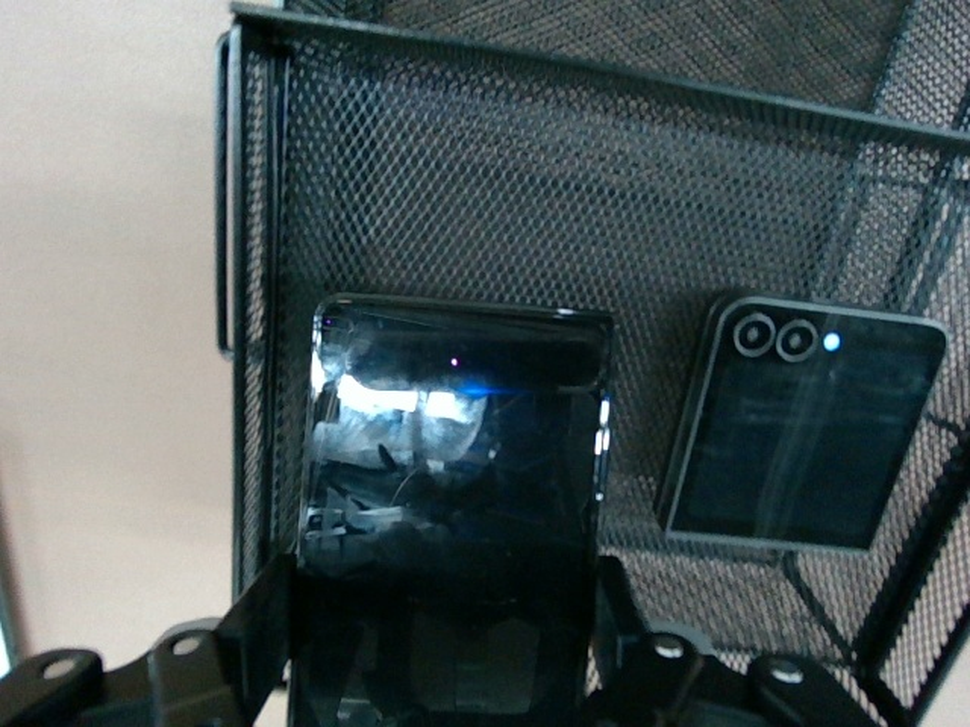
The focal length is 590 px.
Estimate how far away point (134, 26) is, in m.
0.261
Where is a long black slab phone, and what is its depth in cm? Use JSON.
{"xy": [453, 485], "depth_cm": 13.9}
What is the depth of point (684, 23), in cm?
26.7
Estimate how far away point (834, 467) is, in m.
0.185
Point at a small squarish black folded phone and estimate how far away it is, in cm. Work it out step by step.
Position in the image: (802, 432)
Edges: (768, 546), (834, 307)
Apparent size = sqrt((834 - 768)^2 + (546 - 307)^2) = 248 px
True size: about 8.1 cm
Distance from the camera = focal length * true size / apparent size = 590 * 8.1 / 248 = 19.3 cm
